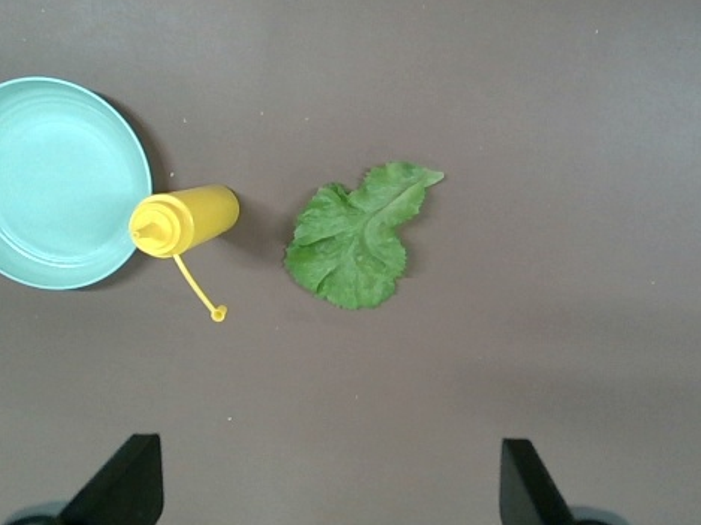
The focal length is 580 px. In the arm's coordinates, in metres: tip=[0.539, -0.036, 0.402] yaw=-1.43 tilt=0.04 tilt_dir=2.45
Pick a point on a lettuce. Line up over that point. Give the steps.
Lettuce: pixel (359, 235)
Going straight down, the gripper lands at: (371, 244)
Error right in the image ≈ -0.012 m
Error up in the image ≈ 0.009 m
Image right, in the arm's axes = (cos(yaw), sin(yaw)) = (cos(-1.43), sin(-1.43)) = (0.140, -0.990)
Image up, in the arm's axes = (-sin(yaw), cos(yaw)) = (0.990, 0.140)
Move = error right × image right + error up × image up = -0.012 × (0.140, -0.990) + 0.009 × (0.990, 0.140) = (0.007, 0.013) m
New position = tip + move = (0.539, -0.036) + (0.007, 0.013) = (0.546, -0.023) m
Length of the move = √(0.007² + 0.013²) = 0.015 m
Already lined up (within 0.02 m)? 0.015 < 0.02, so yes
